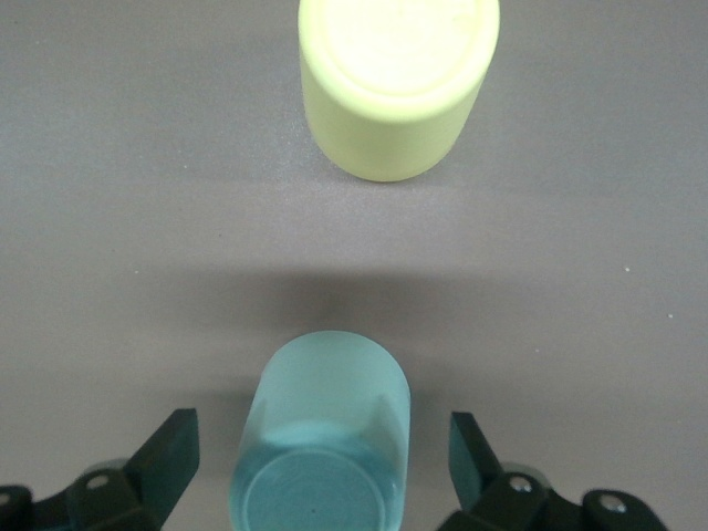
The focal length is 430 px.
Tell me how far into the scene the tapered mint cup at x=323, y=436 sits, measured from the camera. Reply in plain English. Answer: Looking through the camera, the tapered mint cup at x=323, y=436 is about 13.0 cm away.
Tell me how far into the scene point x=428, y=408 sits, measured from the camera. Reply in plain English. Answer: Looking through the camera, point x=428, y=408 is about 21.4 cm away.
Tell me how far into the scene point x=405, y=176 sits, measured from the camera. Reply in plain English. Answer: Looking through the camera, point x=405, y=176 is about 19.6 cm away.
Tell me how far into the scene point x=624, y=209 sits, measured from the camera. Reply in plain English. Answer: Looking through the camera, point x=624, y=209 is about 20.2 cm away.
Tell me how far into the scene point x=16, y=350 sits, measured from the camera. Reply in plain English. Answer: Looking through the camera, point x=16, y=350 is about 21.4 cm away.
Tell me how far into the scene point x=62, y=156 sits, measured from the camera. Reply in plain English. Answer: Looking through the camera, point x=62, y=156 is about 20.5 cm away.
Figure out whether point x=404, y=247 or point x=314, y=114 is nearer the camera. Reply in plain English. Answer: Between point x=404, y=247 and point x=314, y=114, the nearer to the camera turns out to be point x=314, y=114.
Find the distance between point x=404, y=247 and the tapered mint cup at x=323, y=436. Reply in plain English. Answer: The straight-line distance between point x=404, y=247 and the tapered mint cup at x=323, y=436 is 10.3 cm.
